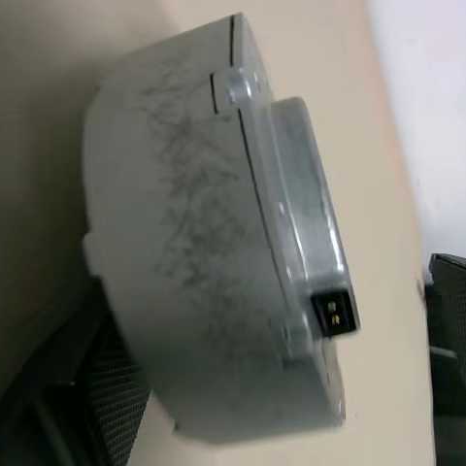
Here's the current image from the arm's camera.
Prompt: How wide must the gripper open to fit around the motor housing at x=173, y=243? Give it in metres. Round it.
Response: 0.04 metres

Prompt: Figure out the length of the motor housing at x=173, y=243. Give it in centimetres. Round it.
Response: 8 centimetres

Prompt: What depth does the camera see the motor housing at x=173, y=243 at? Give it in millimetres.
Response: 59 millimetres

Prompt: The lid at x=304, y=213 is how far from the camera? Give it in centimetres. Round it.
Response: 6 centimetres

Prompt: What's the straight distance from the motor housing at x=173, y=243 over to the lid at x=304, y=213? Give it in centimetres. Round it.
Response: 2 centimetres

